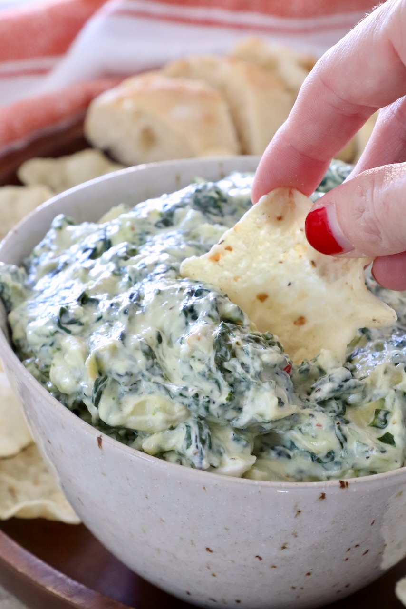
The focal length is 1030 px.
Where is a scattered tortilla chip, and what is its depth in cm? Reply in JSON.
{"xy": [290, 279], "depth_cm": 26.6}
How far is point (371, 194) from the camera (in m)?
0.234
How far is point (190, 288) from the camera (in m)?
0.258
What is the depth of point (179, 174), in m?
0.349
